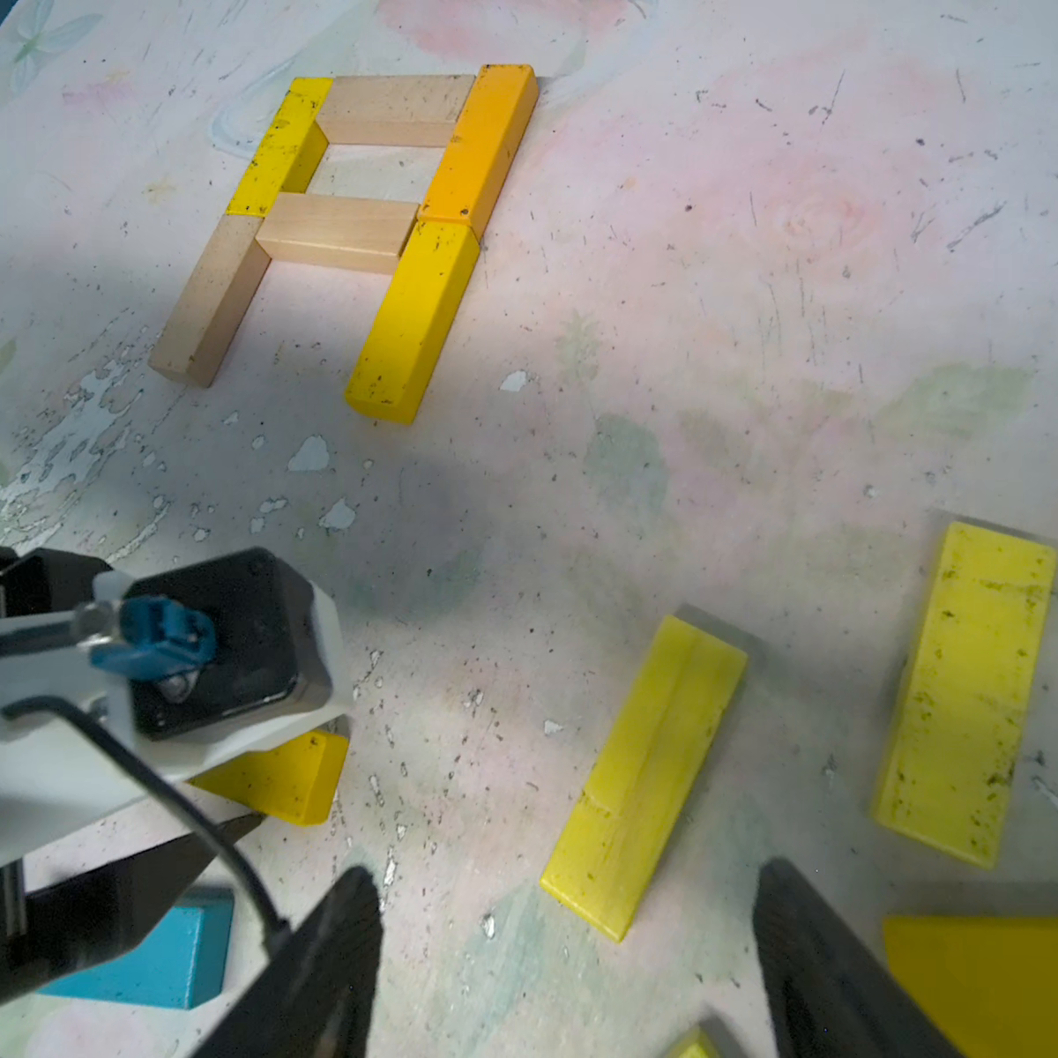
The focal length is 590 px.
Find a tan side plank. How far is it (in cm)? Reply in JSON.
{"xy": [316, 229], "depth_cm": 30.3}
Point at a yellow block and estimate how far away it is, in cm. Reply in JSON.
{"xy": [599, 872], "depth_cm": 18.2}
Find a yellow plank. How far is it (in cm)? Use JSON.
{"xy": [469, 178], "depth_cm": 28.7}
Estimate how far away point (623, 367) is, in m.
0.25
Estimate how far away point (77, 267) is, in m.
0.37
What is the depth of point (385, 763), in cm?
22.4
